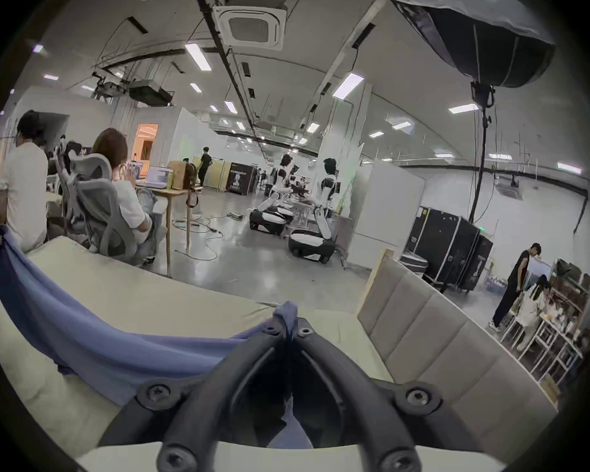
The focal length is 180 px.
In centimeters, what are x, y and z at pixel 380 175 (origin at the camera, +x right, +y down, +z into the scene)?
(128.3, -91.4, 249.8)

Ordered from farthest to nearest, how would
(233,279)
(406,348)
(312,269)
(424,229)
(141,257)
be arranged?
(424,229), (312,269), (233,279), (141,257), (406,348)

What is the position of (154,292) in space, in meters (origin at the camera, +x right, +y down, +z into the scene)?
(-0.589, 0.235, 0.602)

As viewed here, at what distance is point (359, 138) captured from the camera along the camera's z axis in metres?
4.99

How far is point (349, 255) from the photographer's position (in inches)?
111.50

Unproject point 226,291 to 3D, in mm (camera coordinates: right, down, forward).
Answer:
(-615, 499, 1527)

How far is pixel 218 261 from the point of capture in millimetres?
1985

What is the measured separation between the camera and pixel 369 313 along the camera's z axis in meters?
0.77

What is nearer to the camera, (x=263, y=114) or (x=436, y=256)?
(x=436, y=256)

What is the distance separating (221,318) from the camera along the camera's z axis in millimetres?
625

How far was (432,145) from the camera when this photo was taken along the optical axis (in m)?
5.46

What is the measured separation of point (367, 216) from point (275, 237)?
1673 millimetres

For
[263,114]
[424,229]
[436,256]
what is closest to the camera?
[436,256]

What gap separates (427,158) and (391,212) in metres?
5.72

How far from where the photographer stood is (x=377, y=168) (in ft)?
8.13

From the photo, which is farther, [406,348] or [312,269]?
[312,269]

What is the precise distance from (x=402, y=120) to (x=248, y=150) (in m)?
6.03

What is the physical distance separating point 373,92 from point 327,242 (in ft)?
18.45

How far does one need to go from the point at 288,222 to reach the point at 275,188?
2.686 ft

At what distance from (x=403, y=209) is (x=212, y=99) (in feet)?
24.03

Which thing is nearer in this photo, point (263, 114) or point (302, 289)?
point (302, 289)

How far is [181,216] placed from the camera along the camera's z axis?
117.01 inches

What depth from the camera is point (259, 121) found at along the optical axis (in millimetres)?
6740
